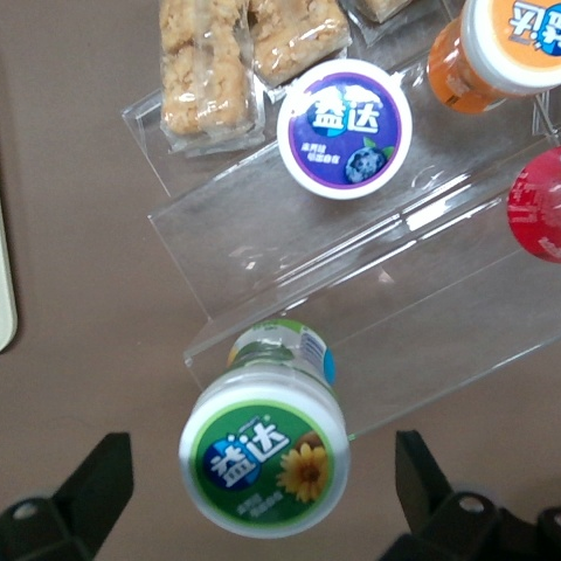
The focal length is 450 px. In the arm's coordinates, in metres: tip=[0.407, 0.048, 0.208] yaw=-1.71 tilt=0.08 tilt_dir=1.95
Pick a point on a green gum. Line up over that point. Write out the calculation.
Green gum: at (264, 450)
Going straight down, the gripper lands at: (267, 435)
Offset right in the image ≈ 0.001 m
Offset up in the image ≈ 0.003 m
Image right, in the arm's axes = (cos(yaw), sin(yaw)) = (cos(-1.71), sin(-1.71)) = (-0.139, -0.990)
Image up, in the arm's axes = (-sin(yaw), cos(yaw)) = (0.990, -0.139)
Move = offset right * image right + offset up * image up = 0.001 * (-0.139, -0.990) + 0.003 * (0.990, -0.139) = (0.003, -0.001) m
Goal = tip + move = (0.407, 0.048) + (0.003, -0.001) = (0.410, 0.047) m
Length of the move = sqrt(0.003^2 + (-0.001)^2) = 0.003 m
Lined up to begin with (within 0.02 m)? 0.003 < 0.02, so yes
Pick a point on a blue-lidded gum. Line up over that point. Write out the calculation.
Blue-lidded gum: at (345, 126)
Going straight down, the gripper lands at: (267, 435)
Offset right in the image ≈ 0.028 m
Offset up in the image ≈ 0.108 m
Image right, in the arm's axes = (cos(yaw), sin(yaw)) = (cos(-1.71), sin(-1.71)) = (-0.139, -0.990)
Image up, in the arm's axes = (-sin(yaw), cos(yaw)) = (0.990, -0.139)
Move = offset right * image right + offset up * image up = 0.028 * (-0.139, -0.990) + 0.108 * (0.990, -0.139) = (0.103, -0.043) m
Goal = tip + move = (0.407, 0.048) + (0.103, -0.043) = (0.510, 0.005) m
Length of the move = sqrt(0.103^2 + (-0.043)^2) = 0.112 m
Lined up to begin with (within 0.02 m)? 0.112 >= 0.02, so no
